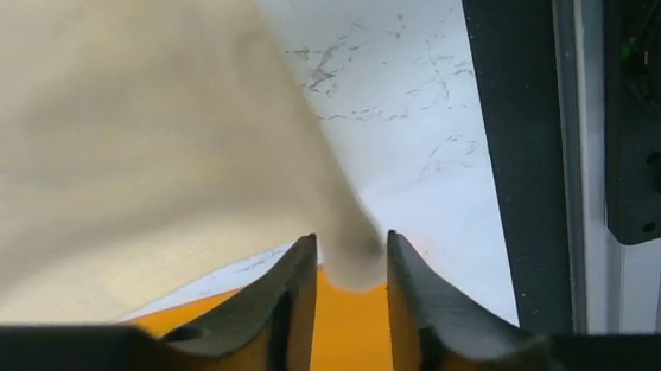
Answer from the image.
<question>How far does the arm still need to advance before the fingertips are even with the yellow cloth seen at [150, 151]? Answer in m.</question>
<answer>0.048 m</answer>
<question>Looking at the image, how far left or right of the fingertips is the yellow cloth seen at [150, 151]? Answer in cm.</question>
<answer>8.1 cm left</answer>
